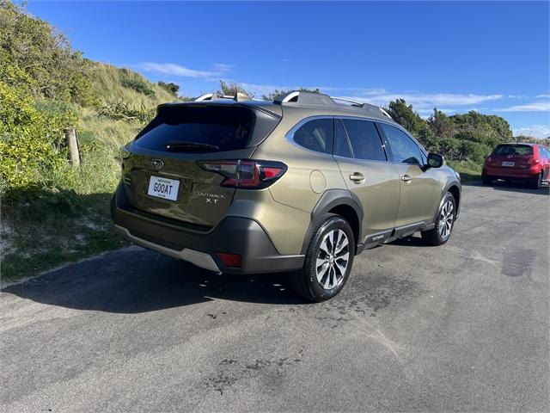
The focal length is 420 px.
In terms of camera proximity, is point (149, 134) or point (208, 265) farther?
point (149, 134)

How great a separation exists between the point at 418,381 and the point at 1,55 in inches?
479

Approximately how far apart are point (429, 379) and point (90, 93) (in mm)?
14972

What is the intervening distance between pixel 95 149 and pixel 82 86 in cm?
793

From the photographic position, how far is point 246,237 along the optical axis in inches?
125

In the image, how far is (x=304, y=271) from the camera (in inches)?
143

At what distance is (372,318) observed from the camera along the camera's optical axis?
3.69m

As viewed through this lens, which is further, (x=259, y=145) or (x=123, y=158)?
(x=123, y=158)

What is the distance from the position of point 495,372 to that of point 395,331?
766 mm

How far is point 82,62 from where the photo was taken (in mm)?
15227

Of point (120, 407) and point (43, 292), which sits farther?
point (43, 292)

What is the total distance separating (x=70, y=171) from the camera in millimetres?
6309

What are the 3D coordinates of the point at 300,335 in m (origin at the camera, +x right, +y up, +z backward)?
(0.20, -1.01, -3.33)

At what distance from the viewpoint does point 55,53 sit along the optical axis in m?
13.8

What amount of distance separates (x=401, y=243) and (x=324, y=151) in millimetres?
3042

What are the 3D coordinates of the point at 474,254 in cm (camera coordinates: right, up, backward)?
(280, -67, -591)

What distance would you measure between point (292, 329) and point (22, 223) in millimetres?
3627

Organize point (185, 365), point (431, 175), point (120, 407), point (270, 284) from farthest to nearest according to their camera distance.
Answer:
point (431, 175) → point (270, 284) → point (185, 365) → point (120, 407)

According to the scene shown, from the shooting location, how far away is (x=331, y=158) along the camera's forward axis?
389 centimetres

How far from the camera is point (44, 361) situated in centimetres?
281

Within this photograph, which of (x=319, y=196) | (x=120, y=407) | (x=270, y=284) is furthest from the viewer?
(x=270, y=284)

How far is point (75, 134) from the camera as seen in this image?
6.67 meters

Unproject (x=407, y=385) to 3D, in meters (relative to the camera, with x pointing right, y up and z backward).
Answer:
(0.86, -1.16, -2.74)
